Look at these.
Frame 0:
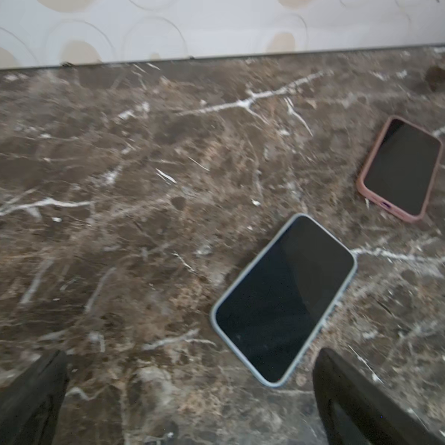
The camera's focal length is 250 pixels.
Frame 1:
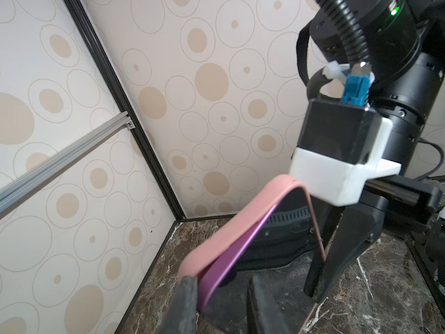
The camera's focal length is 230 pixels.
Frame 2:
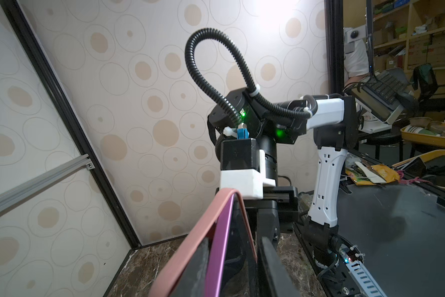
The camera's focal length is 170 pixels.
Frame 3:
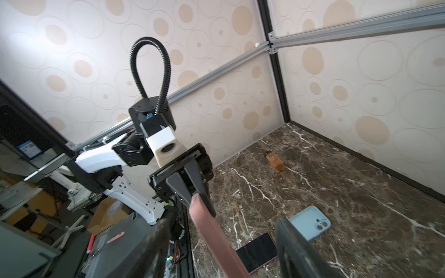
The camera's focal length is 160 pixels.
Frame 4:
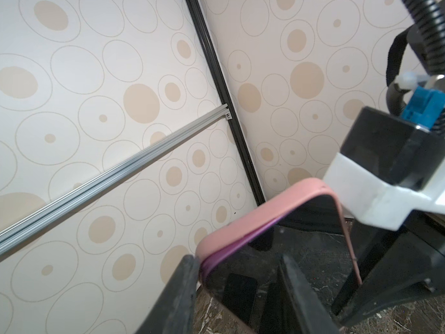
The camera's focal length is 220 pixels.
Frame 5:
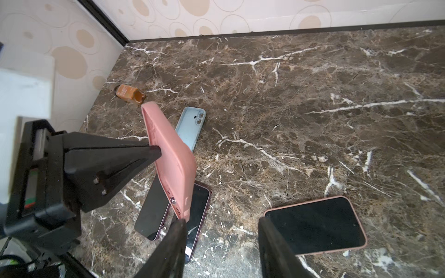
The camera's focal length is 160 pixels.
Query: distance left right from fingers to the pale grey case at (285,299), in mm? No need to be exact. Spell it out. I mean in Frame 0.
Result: right: ninety millimetres
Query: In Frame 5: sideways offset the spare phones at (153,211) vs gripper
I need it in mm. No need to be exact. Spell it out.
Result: left: one hundred sixty-two millimetres
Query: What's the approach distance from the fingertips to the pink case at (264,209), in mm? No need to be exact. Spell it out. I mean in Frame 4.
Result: fourteen millimetres
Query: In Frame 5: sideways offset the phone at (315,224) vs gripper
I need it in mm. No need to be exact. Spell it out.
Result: right: one hundred sixty-four millimetres
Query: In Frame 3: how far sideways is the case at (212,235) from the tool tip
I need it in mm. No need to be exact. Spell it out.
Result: left: six millimetres
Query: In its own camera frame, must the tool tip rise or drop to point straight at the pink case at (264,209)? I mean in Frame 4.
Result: up
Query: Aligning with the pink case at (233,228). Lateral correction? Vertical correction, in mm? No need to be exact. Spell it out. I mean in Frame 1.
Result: right: six millimetres / up: eighteen millimetres
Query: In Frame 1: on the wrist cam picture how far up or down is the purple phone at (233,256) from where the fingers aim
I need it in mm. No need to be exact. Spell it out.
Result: up: fourteen millimetres
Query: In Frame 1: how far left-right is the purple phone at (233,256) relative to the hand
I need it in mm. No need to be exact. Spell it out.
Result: right: six millimetres
